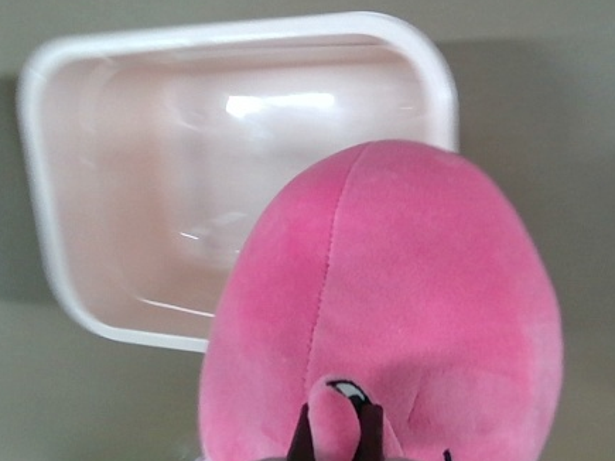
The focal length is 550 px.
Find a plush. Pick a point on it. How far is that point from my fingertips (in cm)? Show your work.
Where the fingertips would meet: pixel (342, 433), depth ≈ 16.4 cm
Plush: pixel (389, 275), depth ≈ 18.8 cm
Forward = object depth - fingertip depth = 18.8 - 16.4 = 2.4 cm
Right of the fingertips ≈ 1.5 cm
Down from the fingertips ≈ -4.6 cm
Straight-line distance = sqrt(forward^2 + right^2 + down^2) = sqrt(2.4^2 + 1.5^2 + (-4.6)^2) = 5.4 cm
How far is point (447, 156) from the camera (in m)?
0.219
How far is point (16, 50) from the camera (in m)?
0.576
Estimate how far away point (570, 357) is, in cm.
48.7
